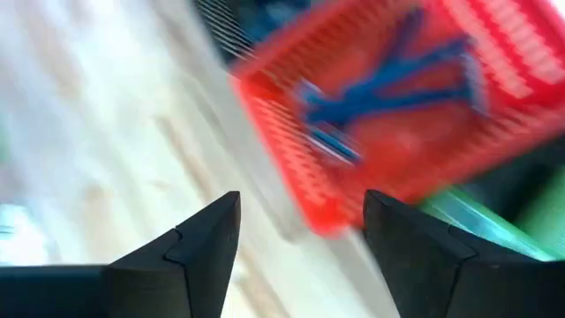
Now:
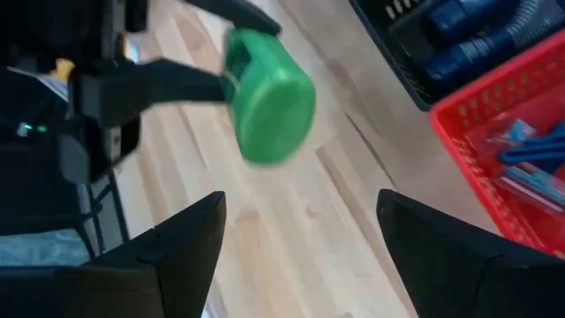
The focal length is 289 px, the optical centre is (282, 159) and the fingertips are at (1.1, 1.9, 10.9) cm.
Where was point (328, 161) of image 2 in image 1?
[167, 124]
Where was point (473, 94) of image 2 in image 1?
[280, 56]
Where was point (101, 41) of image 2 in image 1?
out of view
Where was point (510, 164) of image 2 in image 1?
[313, 125]
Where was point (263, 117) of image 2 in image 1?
out of view
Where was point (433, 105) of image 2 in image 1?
[244, 70]
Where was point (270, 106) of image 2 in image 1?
out of view
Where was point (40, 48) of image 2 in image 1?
out of view
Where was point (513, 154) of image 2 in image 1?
[312, 116]
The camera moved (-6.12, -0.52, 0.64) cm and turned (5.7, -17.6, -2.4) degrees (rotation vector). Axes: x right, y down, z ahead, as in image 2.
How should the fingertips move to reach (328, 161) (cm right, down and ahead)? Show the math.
Match in image 1: (167, 124)
Lens distortion: small
Corrected for the turn = (167, 124) rotated by (-5.7, 17.6, 2.4) degrees = (263, 152)
Disparity in x = 263 - 328 = -65 px
Pixels from centre = 263 - 282 = -19 px
Depth = (focal length * move right - pixels from centre * move ahead) / disparity = (289 * (-6.12) - (-19) * 0.64) / (-65) = (-1768.68 - (-12.16)) / (-65) = -1756.52 / (-65) = 27.0 cm
Right of the camera = (x - centre x) * depth / focal length = (328 - 282) * 27.0 / 289 = 4.3 cm
Down from the camera = (y - centre y) * depth / focal length = (161 - 159) * 27.0 / 289 = 0.2 cm
From the fingertips = (right, down, depth) - fingertips = (4.3, 0.2, 27.0) - (1.1, 1.9, 10.9) = (3.2, -1.7, 16.1) cm
Between the fingers? no
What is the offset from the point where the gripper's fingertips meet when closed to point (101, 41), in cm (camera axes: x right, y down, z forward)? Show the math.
Match in image 1: out of view, so can't triangulate
Depth by eye ~ 14.4 cm
Right of the camera = (x - centre x) * depth / focal length = (101 - 282) * 14.4 / 289 = -9.0 cm
Down from the camera = (y - centre y) * depth / focal length = (41 - 159) * 14.4 / 289 = -5.9 cm
From the fingertips = (right, down, depth) - fingertips = (-9.0, -5.9, 14.4) - (1.1, 1.9, 10.9) = (-10.1, -7.8, 3.5) cm
Between the fingers? no
